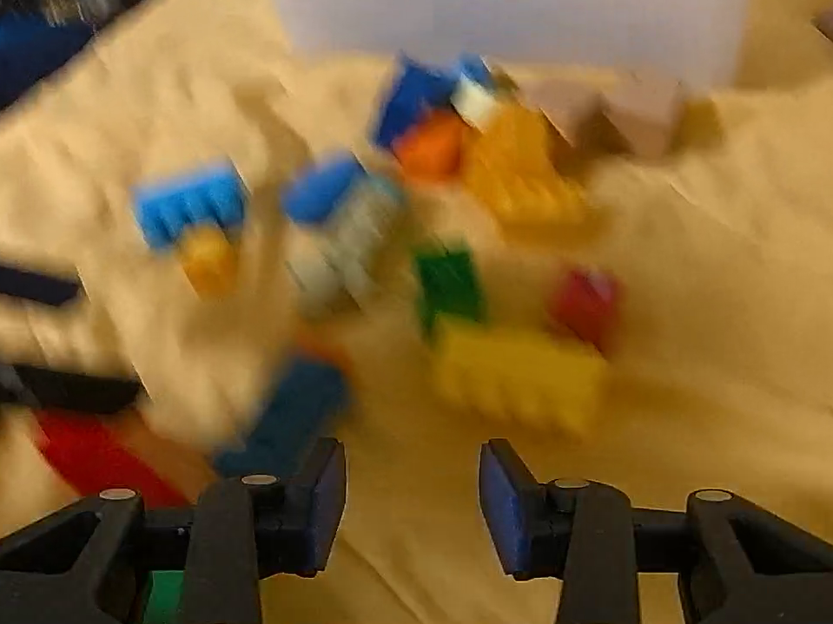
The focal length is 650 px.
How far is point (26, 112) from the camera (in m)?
0.375
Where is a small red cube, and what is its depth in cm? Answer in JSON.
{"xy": [585, 304], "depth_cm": 19.5}
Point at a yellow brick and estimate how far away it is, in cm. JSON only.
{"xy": [532, 378], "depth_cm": 17.9}
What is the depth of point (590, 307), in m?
0.194
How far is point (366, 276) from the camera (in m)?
0.227
